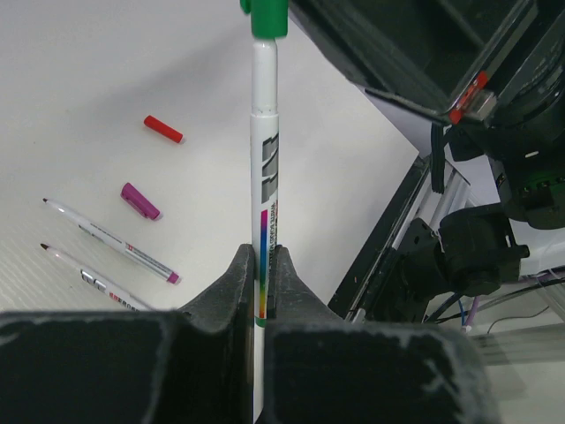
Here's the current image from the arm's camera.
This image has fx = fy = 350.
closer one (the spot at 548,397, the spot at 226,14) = the spot at 226,14
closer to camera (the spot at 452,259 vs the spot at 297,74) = the spot at 452,259
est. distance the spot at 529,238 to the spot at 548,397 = 32.4 in
